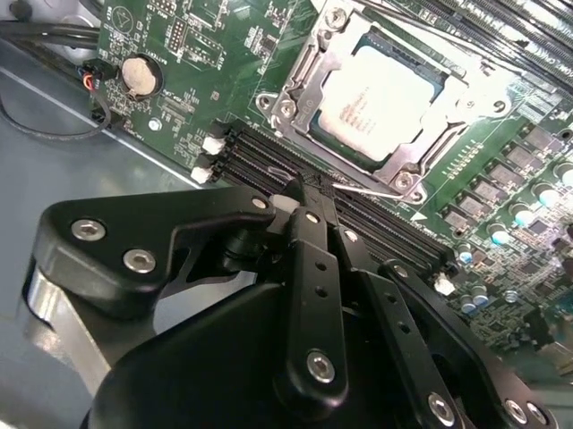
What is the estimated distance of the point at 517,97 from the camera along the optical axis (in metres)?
0.15

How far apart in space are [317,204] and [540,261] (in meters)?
0.14

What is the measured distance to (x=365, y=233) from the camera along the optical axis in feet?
0.68

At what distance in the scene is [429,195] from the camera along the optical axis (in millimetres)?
187

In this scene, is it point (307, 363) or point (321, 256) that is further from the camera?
point (321, 256)

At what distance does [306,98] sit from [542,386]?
19.1 centimetres

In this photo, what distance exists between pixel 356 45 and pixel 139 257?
5.18 inches

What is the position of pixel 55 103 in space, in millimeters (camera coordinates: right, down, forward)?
(-136, -65, 209)

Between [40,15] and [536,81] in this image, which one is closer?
[536,81]

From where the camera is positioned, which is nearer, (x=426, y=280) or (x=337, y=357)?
(x=337, y=357)

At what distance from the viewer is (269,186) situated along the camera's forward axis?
20.7 centimetres

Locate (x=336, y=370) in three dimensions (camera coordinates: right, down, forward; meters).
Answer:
(0.009, 0.028, 0.063)

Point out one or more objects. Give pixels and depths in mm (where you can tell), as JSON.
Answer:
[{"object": "thin silvery lever wire", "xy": [367, 191]}, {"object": "cover", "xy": [308, 100], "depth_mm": 170}]

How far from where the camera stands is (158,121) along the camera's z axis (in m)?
0.21

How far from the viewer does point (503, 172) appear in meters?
0.16

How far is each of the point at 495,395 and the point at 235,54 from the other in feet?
0.56

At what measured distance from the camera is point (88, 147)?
0.20 meters

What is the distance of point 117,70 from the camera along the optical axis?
19.7cm
